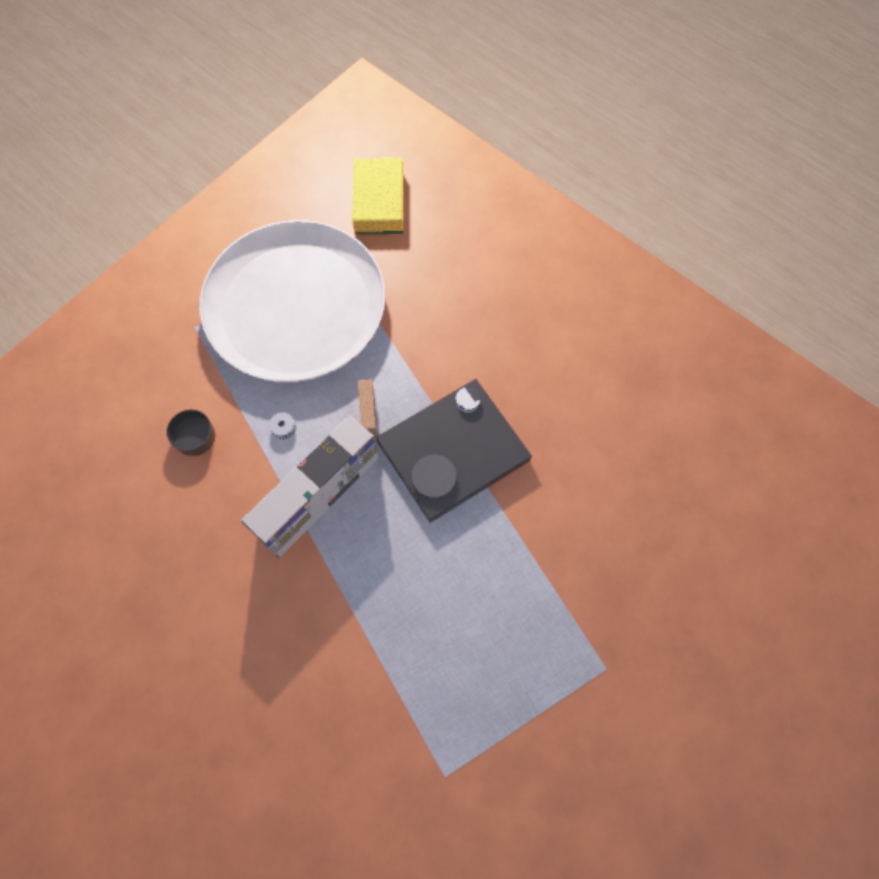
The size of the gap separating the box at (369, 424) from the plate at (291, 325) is 3 cm.
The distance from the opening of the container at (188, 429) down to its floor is 2 cm.
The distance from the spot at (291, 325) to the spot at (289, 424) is 14 cm.
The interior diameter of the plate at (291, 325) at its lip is 23 cm.
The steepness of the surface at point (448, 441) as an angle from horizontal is 0°.
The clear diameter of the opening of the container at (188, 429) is 5 cm.
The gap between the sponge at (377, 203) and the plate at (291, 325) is 2 cm.
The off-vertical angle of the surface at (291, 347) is 90°.
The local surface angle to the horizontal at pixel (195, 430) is 0°.
